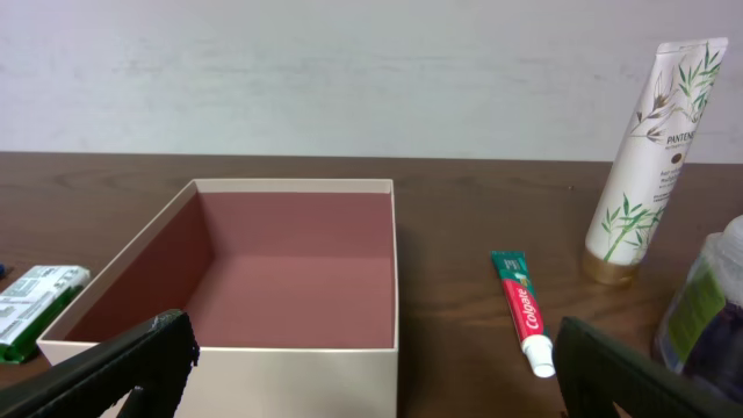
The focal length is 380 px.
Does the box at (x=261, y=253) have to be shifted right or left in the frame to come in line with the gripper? Right
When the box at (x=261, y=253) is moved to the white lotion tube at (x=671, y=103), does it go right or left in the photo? Right
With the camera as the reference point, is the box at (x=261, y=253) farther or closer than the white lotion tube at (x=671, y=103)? Farther
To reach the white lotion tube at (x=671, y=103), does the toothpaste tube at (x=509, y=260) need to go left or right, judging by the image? Right
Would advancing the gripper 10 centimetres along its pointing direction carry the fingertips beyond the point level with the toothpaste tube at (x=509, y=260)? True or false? False
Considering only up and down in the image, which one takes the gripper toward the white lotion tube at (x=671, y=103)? Up
